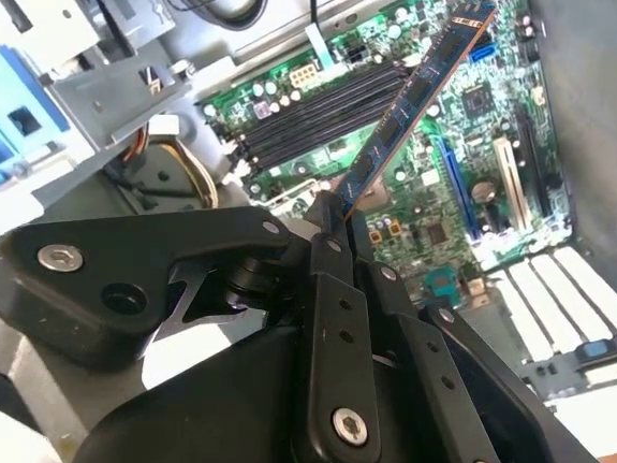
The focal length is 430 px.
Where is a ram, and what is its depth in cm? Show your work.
Position in the image: (407, 107)
Edge pixels: (341, 197), (483, 2)
Size in pixels = √((483 - 341)² + (197 - 2)²) = 241 px
Physical size ≈ 8.0 cm
Depth = focal length · physical size / size in pixels = 430 · 8.0 / 241 = 14.3 cm
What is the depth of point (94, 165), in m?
0.263
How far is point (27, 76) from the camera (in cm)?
17.5
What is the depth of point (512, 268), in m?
0.393
